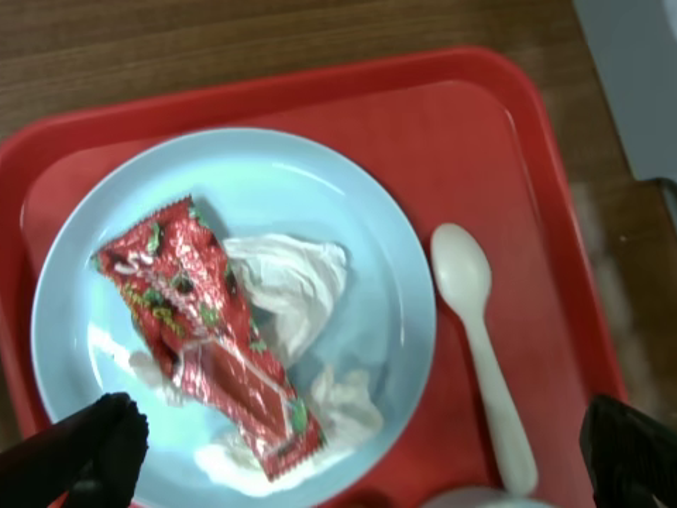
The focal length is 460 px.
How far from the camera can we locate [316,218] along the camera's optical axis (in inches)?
9.62

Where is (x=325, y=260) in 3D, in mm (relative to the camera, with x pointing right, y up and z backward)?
(-7, -3, -240)

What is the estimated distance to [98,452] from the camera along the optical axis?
82 millimetres

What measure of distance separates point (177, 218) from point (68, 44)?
10.5 cm

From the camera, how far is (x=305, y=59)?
0.254 meters

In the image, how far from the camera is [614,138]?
28.8 cm

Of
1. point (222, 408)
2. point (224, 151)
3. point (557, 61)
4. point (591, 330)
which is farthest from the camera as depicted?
point (557, 61)

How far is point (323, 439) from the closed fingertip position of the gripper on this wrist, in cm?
11.9

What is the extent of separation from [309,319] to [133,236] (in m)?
0.092

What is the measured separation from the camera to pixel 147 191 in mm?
230

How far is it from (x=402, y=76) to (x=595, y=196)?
145 millimetres

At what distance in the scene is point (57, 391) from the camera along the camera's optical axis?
0.673ft

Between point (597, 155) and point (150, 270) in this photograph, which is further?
point (597, 155)

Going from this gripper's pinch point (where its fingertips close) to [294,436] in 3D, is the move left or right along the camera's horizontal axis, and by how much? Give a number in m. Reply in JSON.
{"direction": "left", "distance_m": 0.024}

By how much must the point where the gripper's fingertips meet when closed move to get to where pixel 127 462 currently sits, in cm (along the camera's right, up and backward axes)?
(-4.6, -0.7, 0.4)

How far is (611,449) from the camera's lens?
0.081 meters

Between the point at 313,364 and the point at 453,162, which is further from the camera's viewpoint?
the point at 453,162

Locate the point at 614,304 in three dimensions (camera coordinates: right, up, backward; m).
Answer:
(0.174, -0.032, -0.279)

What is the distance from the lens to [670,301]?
0.942 feet

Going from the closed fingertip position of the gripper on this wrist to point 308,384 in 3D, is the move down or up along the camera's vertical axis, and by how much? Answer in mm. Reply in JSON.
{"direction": "down", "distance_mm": 32}

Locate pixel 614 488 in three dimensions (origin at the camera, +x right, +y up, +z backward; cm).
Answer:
(5.1, -4.3, -8.1)

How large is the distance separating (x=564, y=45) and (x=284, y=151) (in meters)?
0.199

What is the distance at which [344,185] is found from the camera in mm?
239

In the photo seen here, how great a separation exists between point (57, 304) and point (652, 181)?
1.157ft

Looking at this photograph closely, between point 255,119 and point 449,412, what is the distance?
0.192 meters

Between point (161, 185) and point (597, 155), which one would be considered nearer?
point (161, 185)

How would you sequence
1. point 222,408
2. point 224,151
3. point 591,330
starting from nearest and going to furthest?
point 222,408, point 224,151, point 591,330
